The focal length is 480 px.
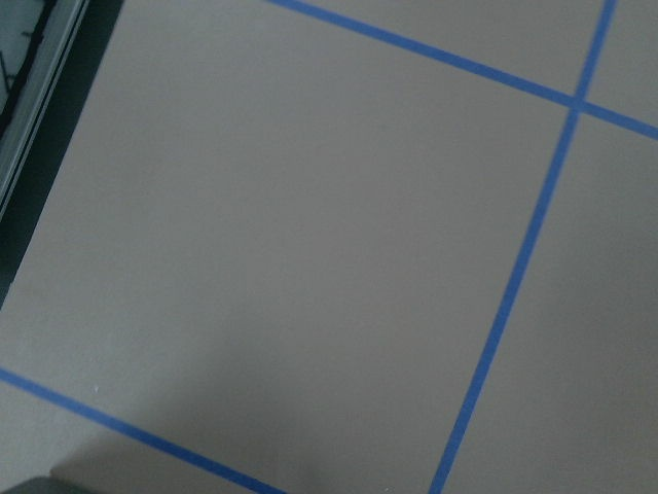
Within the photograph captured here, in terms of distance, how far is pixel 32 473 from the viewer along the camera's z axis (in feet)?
1.338

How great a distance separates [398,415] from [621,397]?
184 mm

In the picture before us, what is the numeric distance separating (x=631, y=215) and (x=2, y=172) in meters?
0.536

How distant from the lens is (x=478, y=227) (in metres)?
0.402

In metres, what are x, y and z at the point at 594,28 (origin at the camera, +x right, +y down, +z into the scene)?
(0.227, -0.189, 0.406)

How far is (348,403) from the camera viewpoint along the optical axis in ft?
1.314

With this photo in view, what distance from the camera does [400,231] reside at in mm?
405

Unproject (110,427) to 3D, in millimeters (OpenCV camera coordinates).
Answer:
(-187, 153, 408)

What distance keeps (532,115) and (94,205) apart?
1.265 ft

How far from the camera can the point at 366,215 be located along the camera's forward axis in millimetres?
407

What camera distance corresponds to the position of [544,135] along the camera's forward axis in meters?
0.404

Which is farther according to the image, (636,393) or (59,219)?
(59,219)

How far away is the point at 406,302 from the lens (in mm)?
402

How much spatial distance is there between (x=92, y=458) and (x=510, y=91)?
47.5 cm

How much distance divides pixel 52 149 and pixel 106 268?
0.117 meters

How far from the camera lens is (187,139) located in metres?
0.417

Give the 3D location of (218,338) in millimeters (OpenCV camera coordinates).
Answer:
(-95, 76, 408)

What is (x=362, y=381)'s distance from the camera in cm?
40.1

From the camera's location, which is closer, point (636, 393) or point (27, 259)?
point (636, 393)

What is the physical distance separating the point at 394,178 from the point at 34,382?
35.8 centimetres
